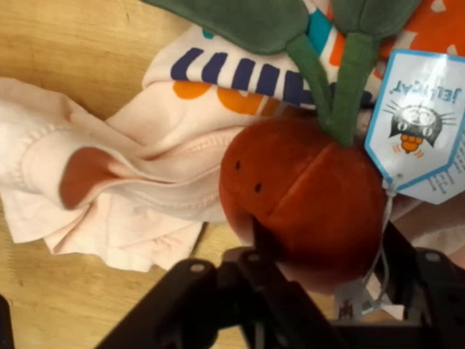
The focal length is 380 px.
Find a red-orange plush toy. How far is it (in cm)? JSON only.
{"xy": [299, 182], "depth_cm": 13.0}
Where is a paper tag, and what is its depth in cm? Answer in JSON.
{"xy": [431, 80], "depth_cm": 12.8}
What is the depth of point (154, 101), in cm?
18.6
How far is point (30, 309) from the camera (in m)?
0.28
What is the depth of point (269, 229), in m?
0.13
